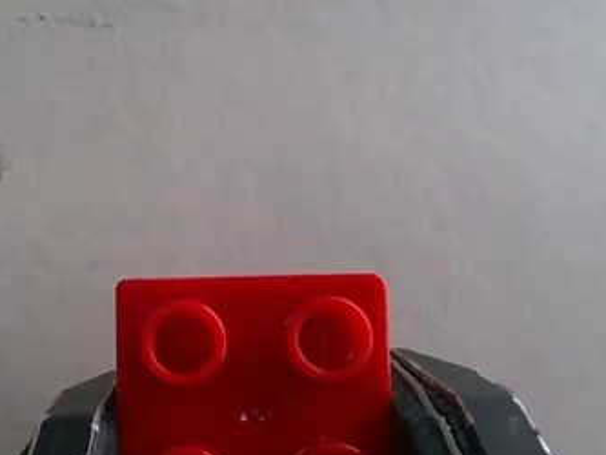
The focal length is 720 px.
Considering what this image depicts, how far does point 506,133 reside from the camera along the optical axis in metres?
0.164

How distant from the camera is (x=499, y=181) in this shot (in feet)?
0.521

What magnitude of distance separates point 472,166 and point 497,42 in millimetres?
33

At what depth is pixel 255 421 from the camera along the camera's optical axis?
77 mm

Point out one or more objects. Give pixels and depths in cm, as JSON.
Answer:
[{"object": "red cube", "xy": [253, 412], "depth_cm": 7.7}]

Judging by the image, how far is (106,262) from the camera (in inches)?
5.22

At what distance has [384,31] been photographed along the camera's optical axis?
0.168 meters

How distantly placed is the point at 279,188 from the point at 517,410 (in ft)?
0.271

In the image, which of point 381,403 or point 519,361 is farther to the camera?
point 519,361

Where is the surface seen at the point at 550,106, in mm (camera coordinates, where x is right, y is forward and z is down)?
(53, 170, -26)

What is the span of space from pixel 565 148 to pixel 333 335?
105 mm

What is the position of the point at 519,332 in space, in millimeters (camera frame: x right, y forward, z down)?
(42, 146, 21)

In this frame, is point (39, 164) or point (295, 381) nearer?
point (295, 381)

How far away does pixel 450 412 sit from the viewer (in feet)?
0.242

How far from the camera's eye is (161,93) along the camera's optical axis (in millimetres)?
149

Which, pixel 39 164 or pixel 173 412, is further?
pixel 39 164

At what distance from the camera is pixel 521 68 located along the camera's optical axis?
0.564 feet
